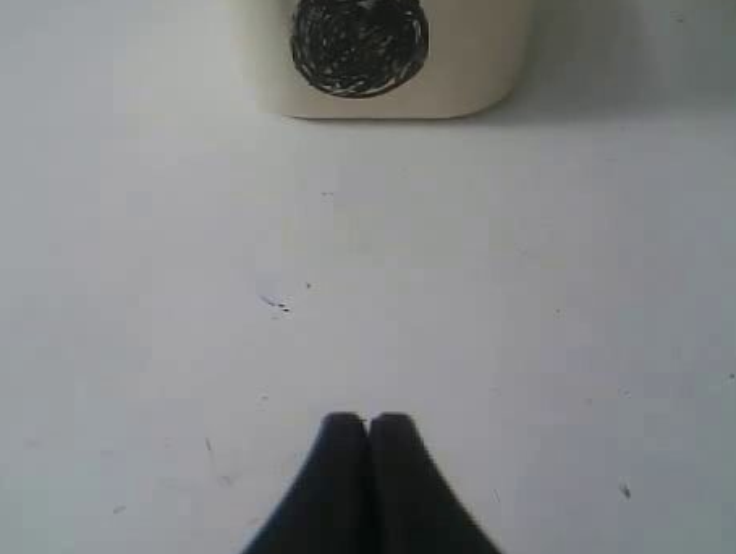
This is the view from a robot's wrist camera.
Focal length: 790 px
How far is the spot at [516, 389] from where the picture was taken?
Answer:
11.6 inches
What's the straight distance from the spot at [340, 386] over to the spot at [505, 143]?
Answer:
6.8 inches
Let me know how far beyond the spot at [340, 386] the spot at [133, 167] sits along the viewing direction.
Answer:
4.3 inches
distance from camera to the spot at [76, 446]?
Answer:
11.2 inches
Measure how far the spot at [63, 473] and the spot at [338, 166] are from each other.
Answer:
7.8 inches
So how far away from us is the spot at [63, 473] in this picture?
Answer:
10.9 inches
